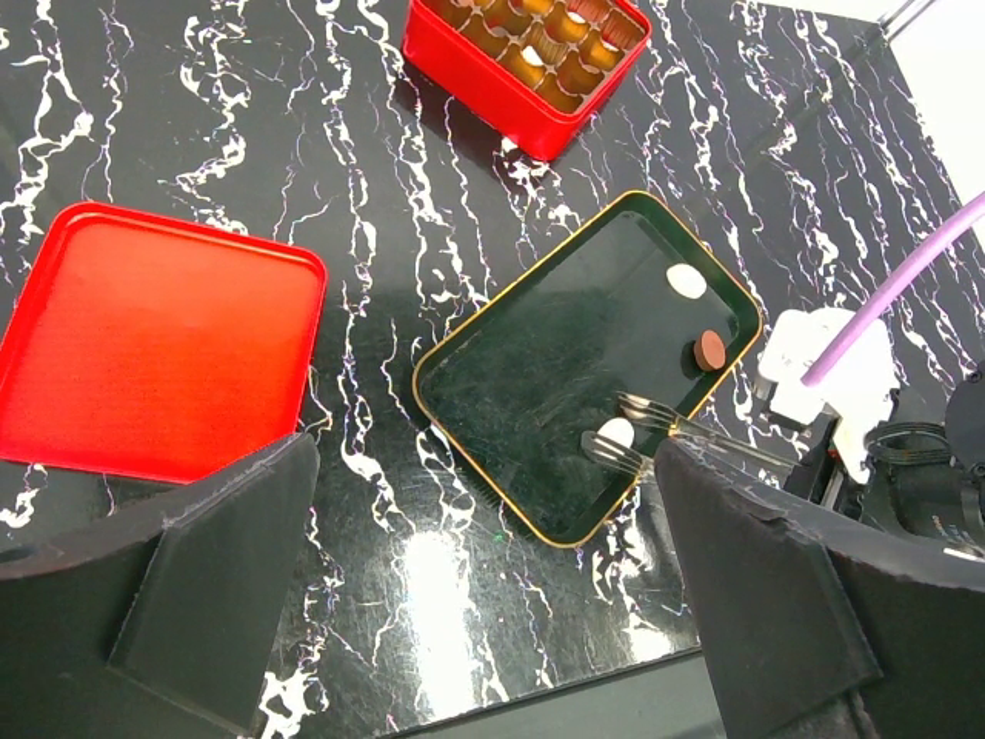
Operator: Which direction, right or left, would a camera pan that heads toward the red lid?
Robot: Left
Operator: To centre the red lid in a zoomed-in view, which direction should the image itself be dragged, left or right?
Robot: Right
